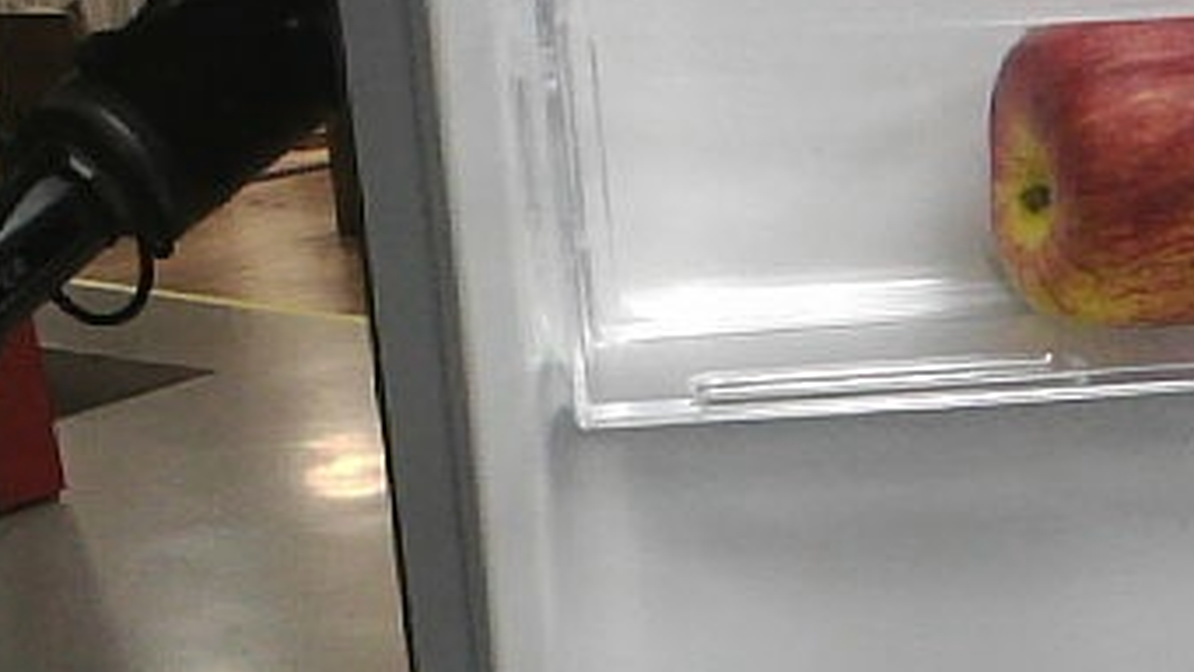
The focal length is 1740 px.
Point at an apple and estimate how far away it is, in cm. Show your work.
Position in the image: (1160, 148)
Edge pixels: (1162, 19), (1162, 323)
Span in pixels = 323 − 19 = 304 px
True span ≈ 6.6 cm
Depth = focal length × true span / span in pixels = 1740 × 6.6 / 304 = 37.8 cm
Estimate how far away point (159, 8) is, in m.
0.525
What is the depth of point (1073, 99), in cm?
37.3
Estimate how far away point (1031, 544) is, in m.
0.461
